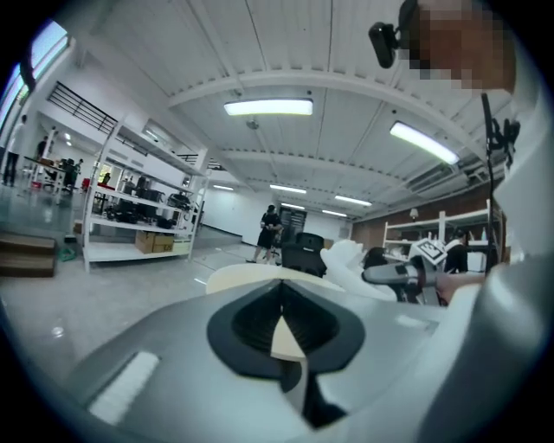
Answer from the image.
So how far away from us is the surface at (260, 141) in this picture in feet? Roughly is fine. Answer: 8 ft.
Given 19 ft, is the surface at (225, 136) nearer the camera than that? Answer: Yes.
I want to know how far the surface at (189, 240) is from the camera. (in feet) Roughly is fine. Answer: 7 ft.
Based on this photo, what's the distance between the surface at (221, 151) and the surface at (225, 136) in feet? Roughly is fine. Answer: 2 ft.
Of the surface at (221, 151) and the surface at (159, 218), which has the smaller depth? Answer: The surface at (159, 218).
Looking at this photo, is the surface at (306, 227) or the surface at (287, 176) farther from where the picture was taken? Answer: The surface at (306, 227).
